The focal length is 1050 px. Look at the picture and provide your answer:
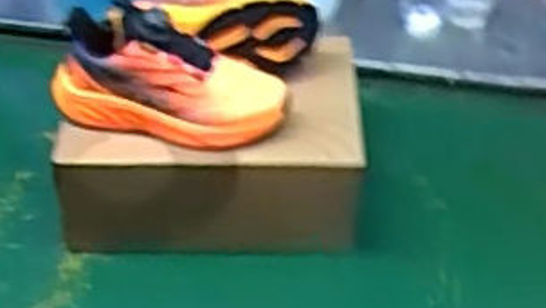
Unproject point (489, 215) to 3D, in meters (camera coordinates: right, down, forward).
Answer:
(0.221, 0.063, 1.079)

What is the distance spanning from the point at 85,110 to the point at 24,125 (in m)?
0.228

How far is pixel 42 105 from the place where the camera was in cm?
121.9

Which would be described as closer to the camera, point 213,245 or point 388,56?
point 213,245

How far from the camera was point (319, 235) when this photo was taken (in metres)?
1.052

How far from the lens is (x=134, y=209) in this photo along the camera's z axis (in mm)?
1060

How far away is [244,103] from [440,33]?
41.3 cm

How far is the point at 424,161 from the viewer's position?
3.835 feet

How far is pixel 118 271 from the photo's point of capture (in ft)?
3.333

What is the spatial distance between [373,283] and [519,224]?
0.172 m

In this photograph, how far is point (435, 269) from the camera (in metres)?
1.015

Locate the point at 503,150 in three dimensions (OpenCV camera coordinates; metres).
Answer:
(0.256, -0.004, 1.175)

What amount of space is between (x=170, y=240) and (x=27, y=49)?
38.4cm

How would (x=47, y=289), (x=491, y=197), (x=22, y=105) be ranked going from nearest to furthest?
1. (x=47, y=289)
2. (x=491, y=197)
3. (x=22, y=105)

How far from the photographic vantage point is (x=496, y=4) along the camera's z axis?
134.7 centimetres

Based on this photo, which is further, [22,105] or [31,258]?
[22,105]

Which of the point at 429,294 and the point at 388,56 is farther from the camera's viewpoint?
the point at 388,56

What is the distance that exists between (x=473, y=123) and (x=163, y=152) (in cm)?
41.1

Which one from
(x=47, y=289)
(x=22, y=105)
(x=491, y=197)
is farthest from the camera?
(x=22, y=105)

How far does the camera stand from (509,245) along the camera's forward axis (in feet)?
3.423

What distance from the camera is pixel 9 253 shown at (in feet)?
3.377

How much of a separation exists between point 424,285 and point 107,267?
306 mm

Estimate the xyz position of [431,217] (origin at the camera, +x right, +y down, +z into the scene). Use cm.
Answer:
(15.9, 6.3, 105.7)
